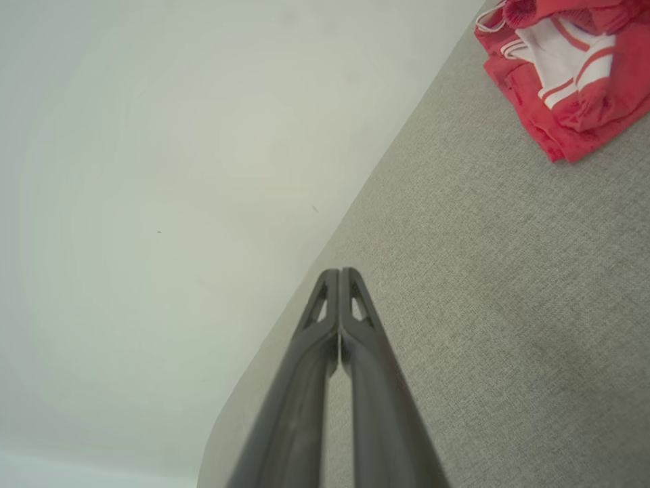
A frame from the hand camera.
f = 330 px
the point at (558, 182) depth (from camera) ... 7 in
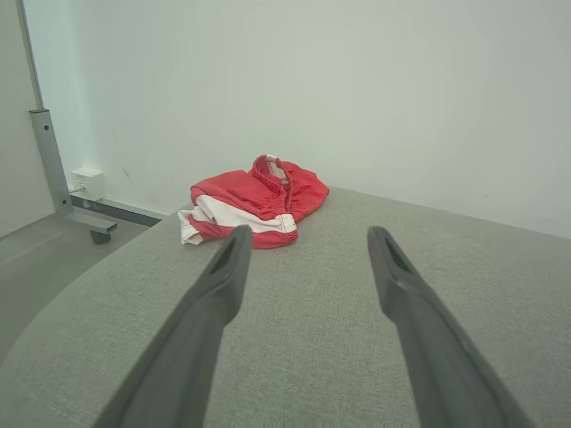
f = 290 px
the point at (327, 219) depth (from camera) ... 16 in
